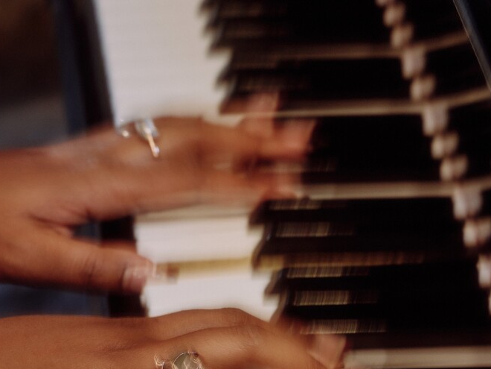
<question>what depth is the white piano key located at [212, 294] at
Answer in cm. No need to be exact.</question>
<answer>~35 cm</answer>
